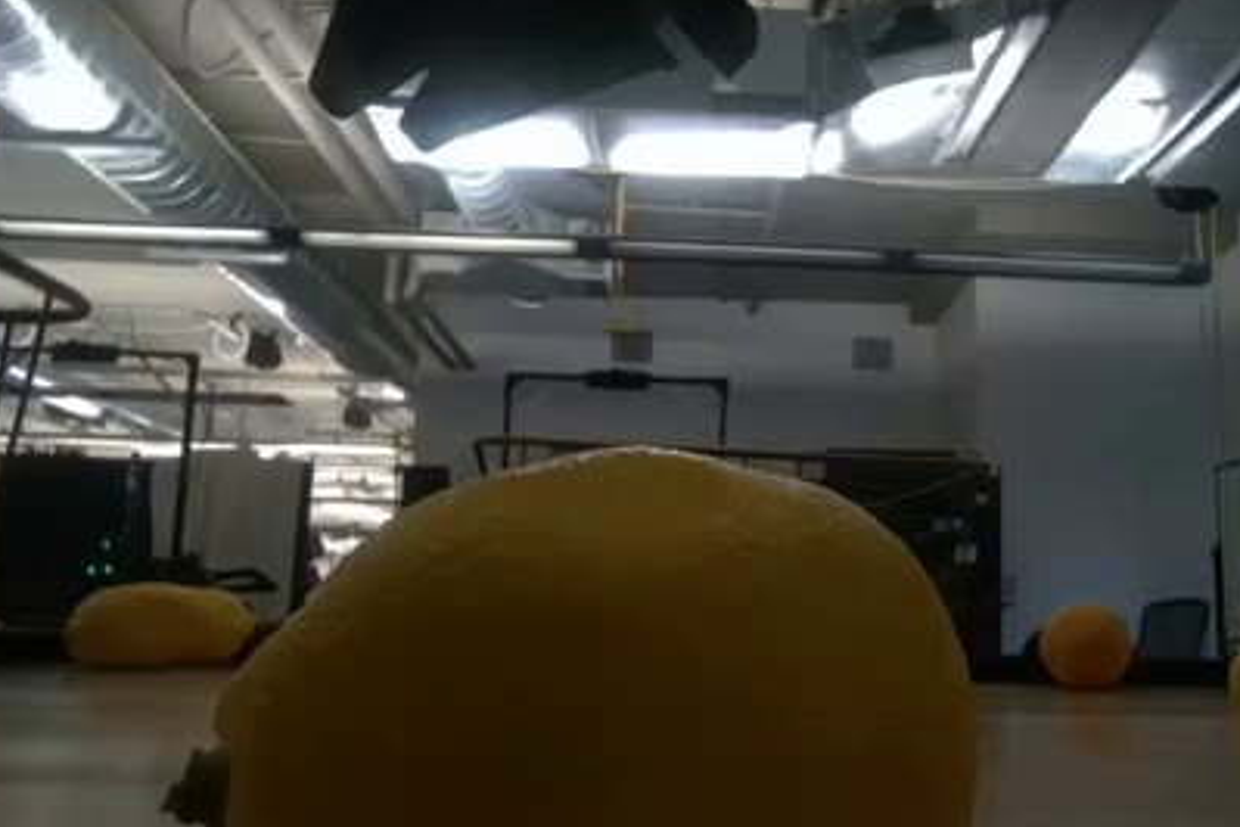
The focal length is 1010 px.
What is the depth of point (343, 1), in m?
0.240
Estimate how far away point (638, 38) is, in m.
0.276
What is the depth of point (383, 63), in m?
0.240
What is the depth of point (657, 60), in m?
0.290
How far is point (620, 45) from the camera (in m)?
0.277
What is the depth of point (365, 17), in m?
0.238
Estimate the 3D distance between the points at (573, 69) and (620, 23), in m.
0.018
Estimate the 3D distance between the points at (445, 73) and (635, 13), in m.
0.056
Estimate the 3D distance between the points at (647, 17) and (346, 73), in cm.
9.4
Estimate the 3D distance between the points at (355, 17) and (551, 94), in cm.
6.0
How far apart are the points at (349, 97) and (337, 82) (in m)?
0.005
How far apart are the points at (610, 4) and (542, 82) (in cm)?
2.8
